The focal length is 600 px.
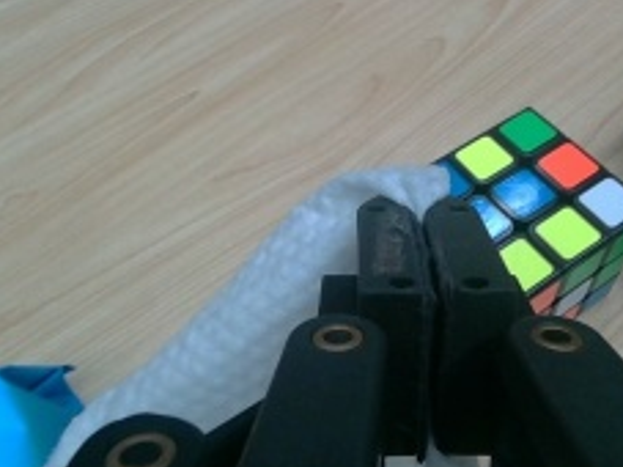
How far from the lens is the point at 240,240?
0.258 m

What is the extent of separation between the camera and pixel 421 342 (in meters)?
0.081

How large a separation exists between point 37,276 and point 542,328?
0.792 feet

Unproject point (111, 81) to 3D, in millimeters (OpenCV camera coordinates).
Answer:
(-108, -83, 330)

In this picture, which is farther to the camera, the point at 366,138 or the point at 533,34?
the point at 533,34

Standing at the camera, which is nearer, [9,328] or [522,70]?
[9,328]

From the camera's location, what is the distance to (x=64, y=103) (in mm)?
325

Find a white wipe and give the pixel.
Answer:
(284, 292)

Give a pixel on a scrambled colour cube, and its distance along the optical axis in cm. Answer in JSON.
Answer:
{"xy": [542, 215], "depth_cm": 17.6}

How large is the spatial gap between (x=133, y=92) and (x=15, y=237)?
0.317 feet

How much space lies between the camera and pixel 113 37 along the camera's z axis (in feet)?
1.153

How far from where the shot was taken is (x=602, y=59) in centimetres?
28.3

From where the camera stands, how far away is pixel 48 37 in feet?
1.184

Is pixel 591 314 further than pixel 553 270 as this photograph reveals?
Yes

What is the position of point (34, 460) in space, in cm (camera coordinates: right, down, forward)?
(-7.2, 5.9, 16.1)

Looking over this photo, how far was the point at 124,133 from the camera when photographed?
0.306 meters

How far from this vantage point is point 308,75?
1.011 ft

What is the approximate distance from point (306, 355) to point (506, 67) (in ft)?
0.853

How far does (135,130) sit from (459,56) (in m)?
0.168
